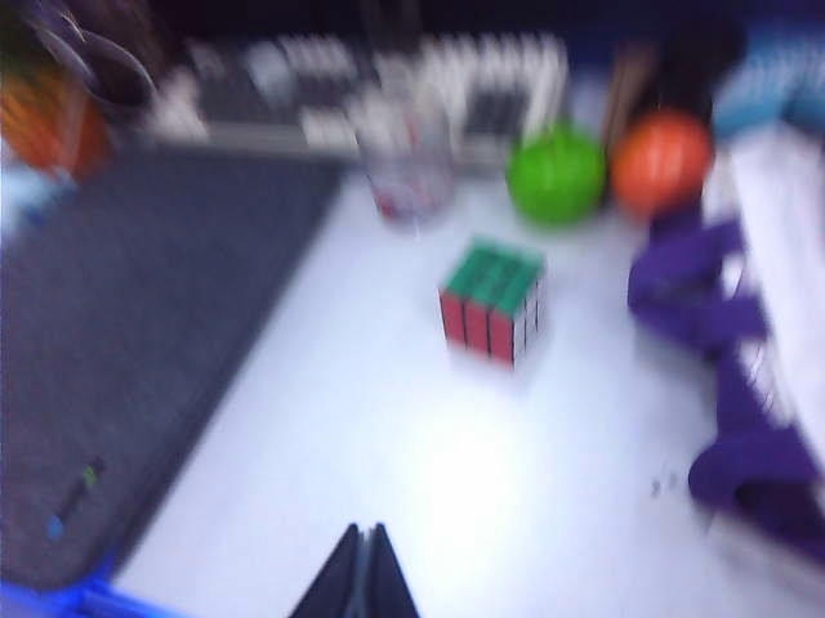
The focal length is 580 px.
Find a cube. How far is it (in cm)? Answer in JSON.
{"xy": [491, 296], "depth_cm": 39.6}
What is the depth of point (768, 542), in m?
0.33
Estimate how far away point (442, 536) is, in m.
0.35
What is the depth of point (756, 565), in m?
0.32
